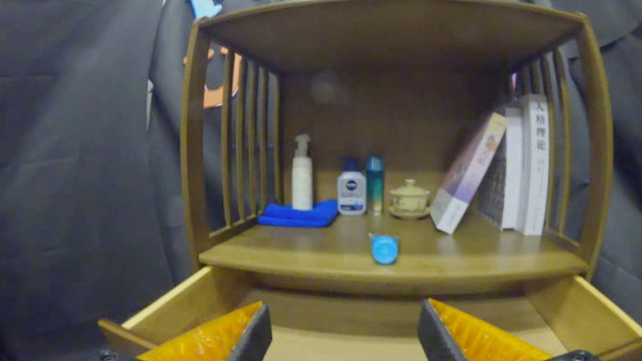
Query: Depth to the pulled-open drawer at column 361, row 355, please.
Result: It's roughly 30 cm from the lens.
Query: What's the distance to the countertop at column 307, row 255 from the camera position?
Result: I'd estimate 38 cm.
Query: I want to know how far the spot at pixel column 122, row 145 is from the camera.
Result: Maybe 92 cm.
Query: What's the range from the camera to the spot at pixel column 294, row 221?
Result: Roughly 54 cm.
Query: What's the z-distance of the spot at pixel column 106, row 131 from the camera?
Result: 85 cm.
